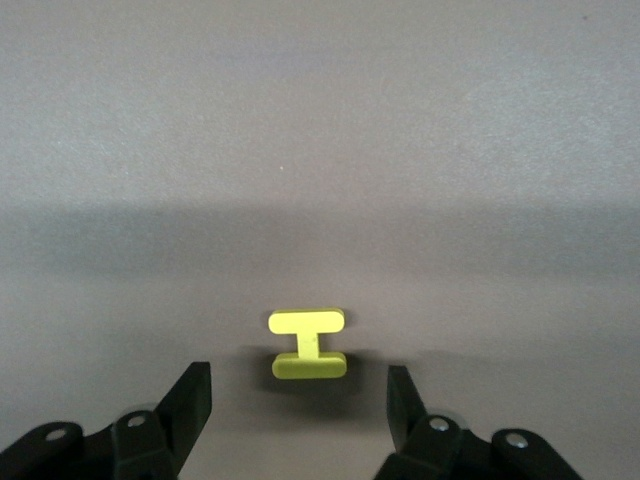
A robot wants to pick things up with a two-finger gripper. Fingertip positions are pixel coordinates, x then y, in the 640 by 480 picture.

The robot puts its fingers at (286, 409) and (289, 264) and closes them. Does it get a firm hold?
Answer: Yes

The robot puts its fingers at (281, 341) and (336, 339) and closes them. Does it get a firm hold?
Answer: No

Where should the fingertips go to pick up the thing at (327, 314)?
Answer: [[248, 340], [369, 339]]

